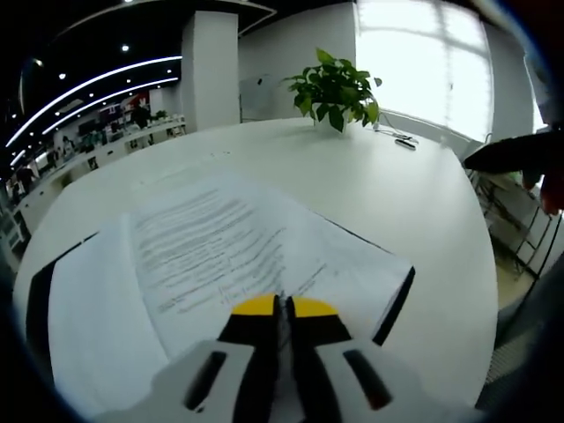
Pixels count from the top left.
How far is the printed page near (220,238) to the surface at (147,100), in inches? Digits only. 288.5
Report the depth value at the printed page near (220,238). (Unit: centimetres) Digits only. 17.0
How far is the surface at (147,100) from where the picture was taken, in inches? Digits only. 167.7
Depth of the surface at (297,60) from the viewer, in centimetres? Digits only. 216.4
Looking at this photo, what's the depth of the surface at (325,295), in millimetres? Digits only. 119
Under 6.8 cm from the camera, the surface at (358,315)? No.
